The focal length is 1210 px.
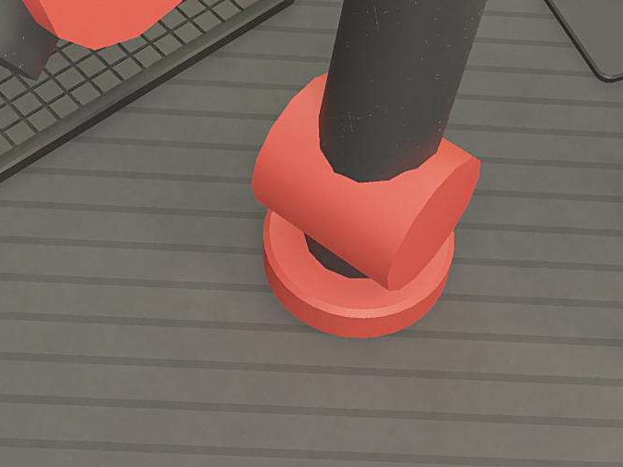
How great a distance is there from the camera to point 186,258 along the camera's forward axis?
0.836 meters

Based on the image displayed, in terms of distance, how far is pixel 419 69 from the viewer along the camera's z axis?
646 millimetres

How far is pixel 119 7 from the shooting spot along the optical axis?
40.2cm

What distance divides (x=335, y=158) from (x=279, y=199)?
5.4 centimetres

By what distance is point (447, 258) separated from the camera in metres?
0.805

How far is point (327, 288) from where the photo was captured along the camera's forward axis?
787mm

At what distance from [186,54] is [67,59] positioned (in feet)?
0.293

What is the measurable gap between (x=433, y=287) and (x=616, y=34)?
0.992ft

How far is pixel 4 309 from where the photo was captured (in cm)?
80.9

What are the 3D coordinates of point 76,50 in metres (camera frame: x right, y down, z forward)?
(-0.177, -0.138, 0.914)

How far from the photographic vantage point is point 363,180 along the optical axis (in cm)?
71.2

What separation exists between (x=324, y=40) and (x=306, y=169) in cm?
25.2

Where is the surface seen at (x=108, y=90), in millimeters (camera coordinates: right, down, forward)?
(-150, -105, 894)

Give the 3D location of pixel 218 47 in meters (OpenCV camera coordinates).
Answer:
(-0.072, -0.144, 0.938)

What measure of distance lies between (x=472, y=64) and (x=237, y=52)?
0.184 meters

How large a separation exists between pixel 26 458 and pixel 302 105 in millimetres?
277

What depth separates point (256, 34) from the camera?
3.127 ft

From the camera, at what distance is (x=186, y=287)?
0.824 meters
